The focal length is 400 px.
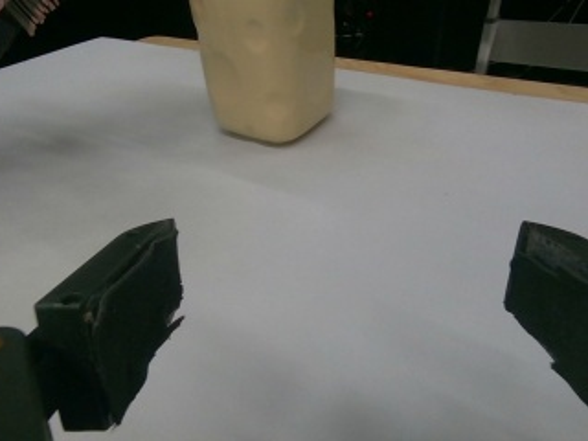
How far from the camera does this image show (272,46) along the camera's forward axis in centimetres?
25.6

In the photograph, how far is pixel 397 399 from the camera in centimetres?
14.8

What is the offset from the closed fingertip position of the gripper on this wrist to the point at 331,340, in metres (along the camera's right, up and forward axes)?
(0.005, -0.045, 0.058)

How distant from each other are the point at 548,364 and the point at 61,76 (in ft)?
1.83

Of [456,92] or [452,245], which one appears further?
[456,92]

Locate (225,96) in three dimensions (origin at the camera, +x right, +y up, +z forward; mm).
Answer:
(-51, 93, 299)

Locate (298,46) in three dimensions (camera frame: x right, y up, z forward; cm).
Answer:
(0.3, 11.6, 26.5)

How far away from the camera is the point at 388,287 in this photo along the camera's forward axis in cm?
19.0

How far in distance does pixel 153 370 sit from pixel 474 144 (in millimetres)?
257

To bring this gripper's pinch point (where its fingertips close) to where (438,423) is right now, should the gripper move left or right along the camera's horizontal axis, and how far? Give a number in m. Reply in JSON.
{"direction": "right", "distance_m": 0.040}

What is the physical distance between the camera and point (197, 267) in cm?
21.2

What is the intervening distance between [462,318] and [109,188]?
23.7 cm

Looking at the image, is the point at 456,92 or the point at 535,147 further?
the point at 456,92

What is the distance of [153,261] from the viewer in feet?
0.26

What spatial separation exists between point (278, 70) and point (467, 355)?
20.5 centimetres

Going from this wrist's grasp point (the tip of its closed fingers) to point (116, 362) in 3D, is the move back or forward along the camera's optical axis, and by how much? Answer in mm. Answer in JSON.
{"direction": "back", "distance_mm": 45}

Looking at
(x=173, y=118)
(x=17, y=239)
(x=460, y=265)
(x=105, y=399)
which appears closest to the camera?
(x=105, y=399)

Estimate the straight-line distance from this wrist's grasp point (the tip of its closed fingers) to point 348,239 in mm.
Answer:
108

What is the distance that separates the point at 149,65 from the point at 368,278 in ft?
1.43

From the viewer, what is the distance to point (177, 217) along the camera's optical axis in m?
0.25

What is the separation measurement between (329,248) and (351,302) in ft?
0.12

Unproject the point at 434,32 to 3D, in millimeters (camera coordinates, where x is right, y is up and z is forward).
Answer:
(550, 737, 1543)

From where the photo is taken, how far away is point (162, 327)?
0.273 feet

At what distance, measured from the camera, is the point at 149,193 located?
0.885 ft

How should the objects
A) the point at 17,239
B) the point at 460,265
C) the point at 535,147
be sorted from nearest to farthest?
the point at 460,265 → the point at 17,239 → the point at 535,147

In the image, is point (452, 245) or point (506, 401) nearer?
point (506, 401)

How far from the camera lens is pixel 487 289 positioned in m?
0.18
